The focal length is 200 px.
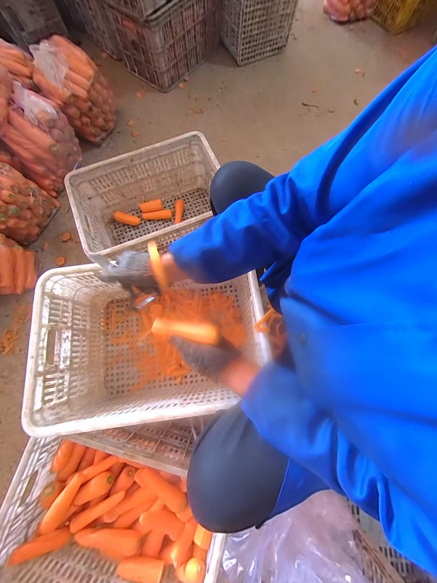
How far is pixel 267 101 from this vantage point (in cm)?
118.7

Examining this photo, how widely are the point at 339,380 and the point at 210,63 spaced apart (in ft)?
6.321

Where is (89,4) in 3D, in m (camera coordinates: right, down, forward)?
(-0.763, -1.692, 1.206)

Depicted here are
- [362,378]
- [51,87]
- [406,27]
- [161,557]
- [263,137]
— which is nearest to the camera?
[362,378]

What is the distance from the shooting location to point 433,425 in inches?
5.64

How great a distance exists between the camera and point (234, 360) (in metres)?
0.360

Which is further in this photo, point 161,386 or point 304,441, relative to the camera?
point 161,386

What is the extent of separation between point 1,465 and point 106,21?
2.300m

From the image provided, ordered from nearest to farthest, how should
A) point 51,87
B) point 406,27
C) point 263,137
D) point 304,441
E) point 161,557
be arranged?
1. point 304,441
2. point 161,557
3. point 51,87
4. point 263,137
5. point 406,27

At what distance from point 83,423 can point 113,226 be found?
807mm

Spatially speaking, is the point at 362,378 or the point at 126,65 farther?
the point at 126,65

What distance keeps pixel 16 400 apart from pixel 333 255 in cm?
120.0

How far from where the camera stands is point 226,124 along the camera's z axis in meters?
1.173

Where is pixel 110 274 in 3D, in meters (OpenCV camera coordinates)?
(-0.201, -0.032, 0.379)

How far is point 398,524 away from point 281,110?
1.627 m

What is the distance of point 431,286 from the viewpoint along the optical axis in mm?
143

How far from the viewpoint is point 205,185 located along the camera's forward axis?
0.986 m

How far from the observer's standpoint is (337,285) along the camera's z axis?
0.692 ft

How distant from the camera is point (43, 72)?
2.745 ft

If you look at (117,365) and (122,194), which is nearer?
(117,365)

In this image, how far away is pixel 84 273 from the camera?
60.8 centimetres

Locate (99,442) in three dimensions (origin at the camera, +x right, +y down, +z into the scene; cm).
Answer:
(-30.0, 38.2, 51.5)

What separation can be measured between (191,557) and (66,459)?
1.452 feet
